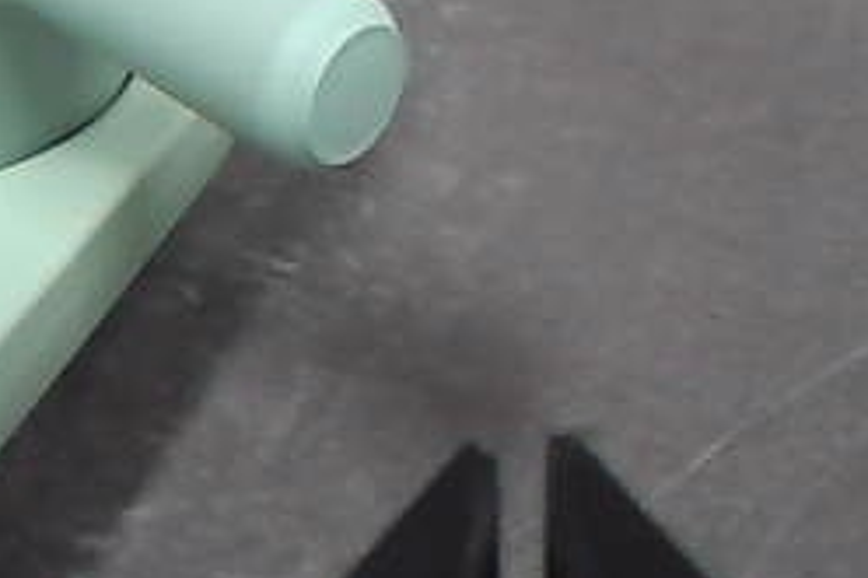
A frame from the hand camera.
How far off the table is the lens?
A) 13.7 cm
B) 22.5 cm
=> B
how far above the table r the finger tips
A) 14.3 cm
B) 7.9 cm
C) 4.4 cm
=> A
